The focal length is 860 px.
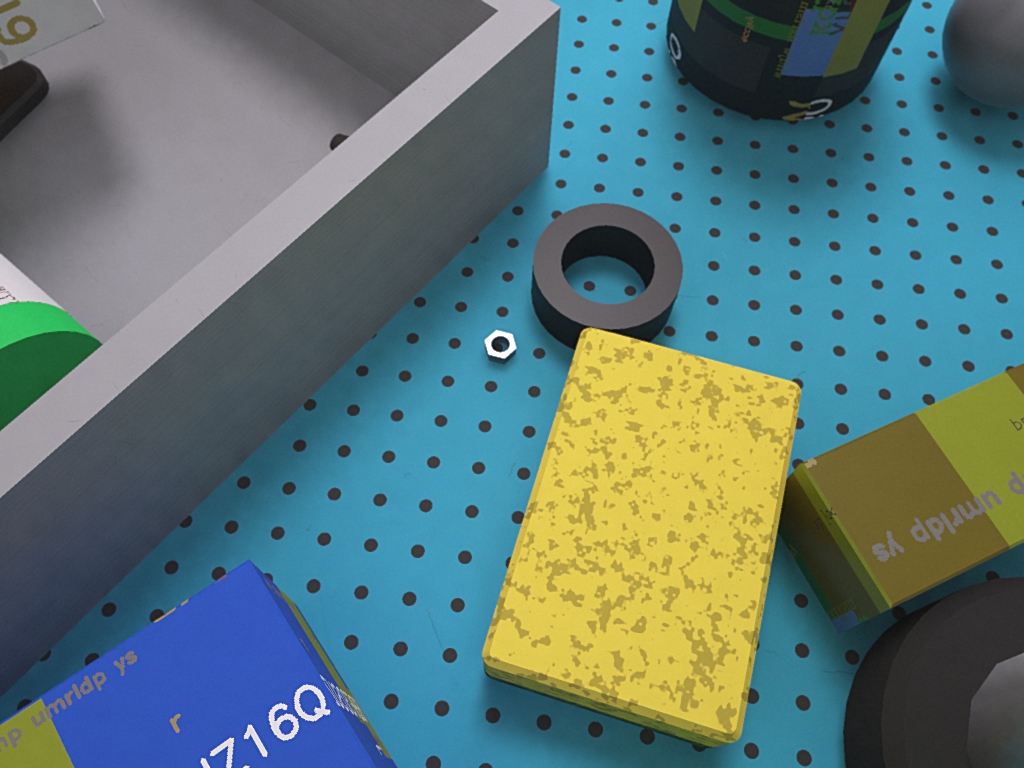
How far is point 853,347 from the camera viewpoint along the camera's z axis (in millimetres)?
303

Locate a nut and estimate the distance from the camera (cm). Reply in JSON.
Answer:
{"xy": [500, 339], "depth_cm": 30.0}

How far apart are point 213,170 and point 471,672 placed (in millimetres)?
209

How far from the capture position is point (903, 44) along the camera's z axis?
0.367 meters

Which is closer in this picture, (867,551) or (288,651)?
(288,651)

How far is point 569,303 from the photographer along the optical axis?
287 mm

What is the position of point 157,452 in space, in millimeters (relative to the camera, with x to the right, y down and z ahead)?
(-98, 19, 238)

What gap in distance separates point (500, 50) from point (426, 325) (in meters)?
0.095

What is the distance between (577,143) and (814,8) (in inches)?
3.79

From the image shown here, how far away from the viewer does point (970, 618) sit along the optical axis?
0.228 m

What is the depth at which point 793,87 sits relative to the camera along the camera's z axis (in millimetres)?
324

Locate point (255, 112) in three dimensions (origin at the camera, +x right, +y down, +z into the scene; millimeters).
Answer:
(-101, -107, 342)

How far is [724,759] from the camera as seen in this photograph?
245 millimetres

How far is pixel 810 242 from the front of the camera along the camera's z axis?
322mm

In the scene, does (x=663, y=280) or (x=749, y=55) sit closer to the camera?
(x=663, y=280)

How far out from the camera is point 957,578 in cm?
26.8

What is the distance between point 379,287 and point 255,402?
5.5cm

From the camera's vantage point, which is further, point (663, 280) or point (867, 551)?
point (663, 280)
